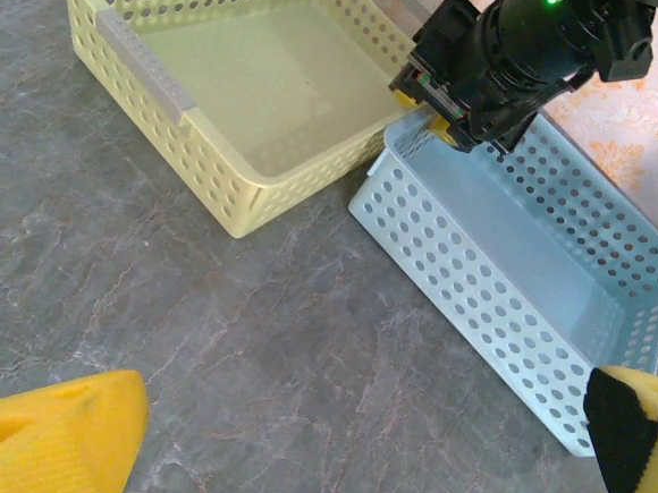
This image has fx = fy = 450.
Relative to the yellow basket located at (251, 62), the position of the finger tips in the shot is lower.
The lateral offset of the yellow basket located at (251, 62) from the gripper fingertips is 10cm to the left.
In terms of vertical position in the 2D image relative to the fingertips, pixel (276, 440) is further down.
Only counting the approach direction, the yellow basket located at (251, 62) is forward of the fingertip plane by 36cm.
